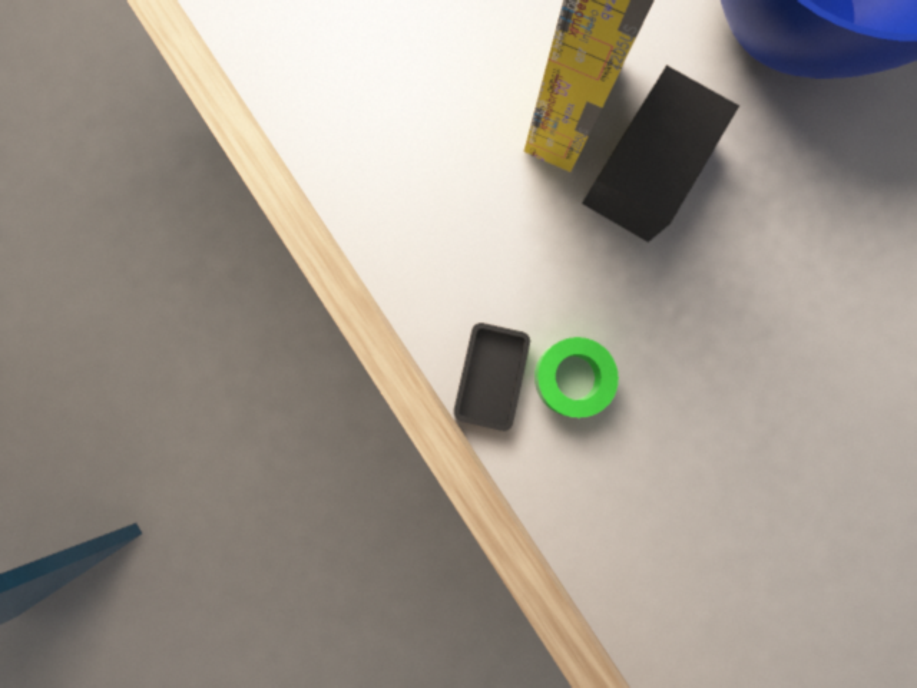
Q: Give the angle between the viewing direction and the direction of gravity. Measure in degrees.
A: 6 deg.
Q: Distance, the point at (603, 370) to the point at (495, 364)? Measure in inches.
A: 3in.
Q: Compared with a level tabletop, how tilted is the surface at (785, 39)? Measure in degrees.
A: 76 deg.
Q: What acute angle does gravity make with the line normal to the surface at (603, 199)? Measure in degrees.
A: 90 deg.
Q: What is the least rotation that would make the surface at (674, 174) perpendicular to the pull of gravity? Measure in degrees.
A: 0 deg.
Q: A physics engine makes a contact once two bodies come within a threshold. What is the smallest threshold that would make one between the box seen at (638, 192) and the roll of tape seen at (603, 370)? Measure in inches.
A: 3in.
